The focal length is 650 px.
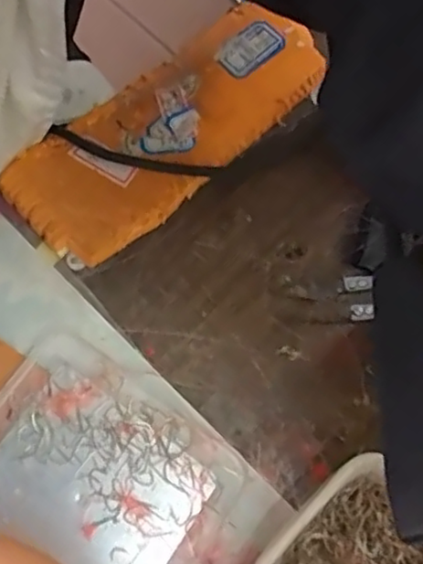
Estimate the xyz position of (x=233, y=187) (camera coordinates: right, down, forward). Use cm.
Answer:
(1.1, -4.9, 33.6)

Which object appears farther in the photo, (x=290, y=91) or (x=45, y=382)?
(x=290, y=91)

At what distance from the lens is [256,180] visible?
0.338 m

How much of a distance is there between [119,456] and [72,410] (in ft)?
0.092

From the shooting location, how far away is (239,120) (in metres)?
0.334

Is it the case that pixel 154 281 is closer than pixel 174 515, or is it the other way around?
pixel 174 515

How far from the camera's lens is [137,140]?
324 mm

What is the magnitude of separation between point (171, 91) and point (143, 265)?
0.313ft

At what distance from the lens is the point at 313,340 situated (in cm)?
31.2

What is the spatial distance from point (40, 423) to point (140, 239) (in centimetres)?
9.9

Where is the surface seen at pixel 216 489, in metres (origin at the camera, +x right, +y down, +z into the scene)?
(0.002, 0.086, 0.278)

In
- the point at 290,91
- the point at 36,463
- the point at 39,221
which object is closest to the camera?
the point at 36,463

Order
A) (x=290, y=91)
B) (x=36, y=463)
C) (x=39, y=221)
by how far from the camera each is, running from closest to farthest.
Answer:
(x=36, y=463), (x=39, y=221), (x=290, y=91)

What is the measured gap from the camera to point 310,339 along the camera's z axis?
12.29 inches

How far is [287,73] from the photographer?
34.7 cm

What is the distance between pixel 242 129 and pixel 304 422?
147 millimetres

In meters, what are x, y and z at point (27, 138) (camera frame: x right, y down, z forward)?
(-0.087, -0.068, 0.300)

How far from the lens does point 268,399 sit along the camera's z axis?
30.1 cm

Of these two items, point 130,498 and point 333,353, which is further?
point 333,353

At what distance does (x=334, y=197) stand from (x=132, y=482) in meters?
0.168

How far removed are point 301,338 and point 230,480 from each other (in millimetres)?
73

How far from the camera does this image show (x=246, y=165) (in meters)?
0.343

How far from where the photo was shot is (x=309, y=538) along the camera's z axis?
0.891 ft
